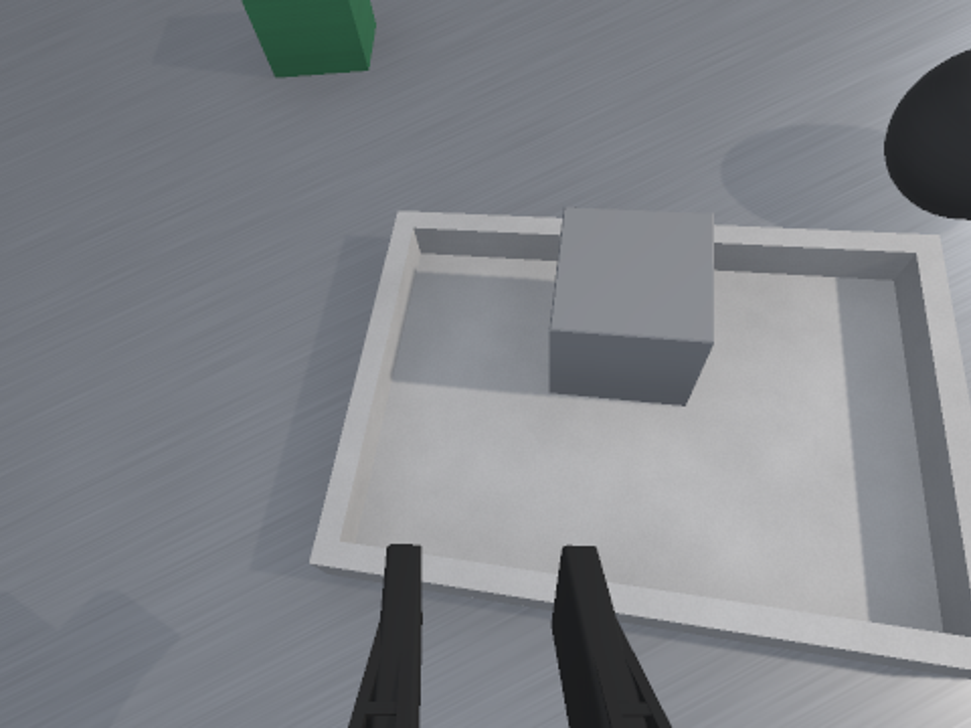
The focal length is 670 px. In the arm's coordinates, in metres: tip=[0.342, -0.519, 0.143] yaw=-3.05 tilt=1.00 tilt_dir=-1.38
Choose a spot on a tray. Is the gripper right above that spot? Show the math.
Tray: pixel (704, 490)
Going straight down, the gripper lands at: (514, 635)
Offset right in the image ≈ 0.061 m
Offset up in the image ≈ 0.042 m
Image right, in the arm's axes = (cos(yaw), sin(yaw)) = (cos(-3.05), sin(-3.05)) = (-0.996, -0.091)
Image up, in the arm's axes = (-sin(yaw), cos(yaw)) = (0.091, -0.996)
Move = offset right · image right + offset up · image up = 0.061 · (-0.996, -0.091) + 0.042 · (0.091, -0.996) = (-0.057, -0.047) m
Target = tip + move = (0.342, -0.519) + (-0.057, -0.047) = (0.285, -0.566) m
Distance to move = √((-0.057)² + (-0.047)²) = 0.074 m
Lined up (within 0.02 m)? 0.074 ≥ 0.02, so no
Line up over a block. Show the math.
Block: pixel (314, 35)
Going straight down, the gripper lands at: (514, 635)
Offset right in the image ≈ -0.081 m
Offset up in the image ≈ 0.259 m
Image right, in the arm's axes = (cos(yaw), sin(yaw)) = (cos(-3.05), sin(-3.05)) = (-0.996, -0.091)
Image up, in the arm's axes = (-sin(yaw), cos(yaw)) = (0.091, -0.996)
Move = offset right · image right + offset up · image up = -0.081 · (-0.996, -0.091) + 0.259 · (0.091, -0.996) = (0.104, -0.251) m
Target = tip + move = (0.342, -0.519) + (0.104, -0.251) = (0.446, -0.770) m
Distance to move = √(0.104² + (-0.251)²) = 0.272 m
Lined up already (within 0.02 m)? 0.272 ≥ 0.02, so no
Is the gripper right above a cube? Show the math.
Cube: pixel (632, 304)
Going straight down, the gripper lands at: (514, 635)
Offset right in the image ≈ 0.040 m
Offset up in the image ≈ 0.085 m
Image right, in the arm's axes = (cos(yaw), sin(yaw)) = (cos(-3.05), sin(-3.05)) = (-0.996, -0.091)
Image up, in the arm's axes = (-sin(yaw), cos(yaw)) = (0.091, -0.996)
Move = offset right · image right + offset up · image up = 0.040 · (-0.996, -0.091) + 0.085 · (0.091, -0.996) = (-0.032, -0.088) m
Target = tip + move = (0.342, -0.519) + (-0.032, -0.088) = (0.310, -0.607) m
Distance to move = √((-0.032)² + (-0.088)²) = 0.094 m
Lined up (within 0.02 m)? 0.094 ≥ 0.02, so no
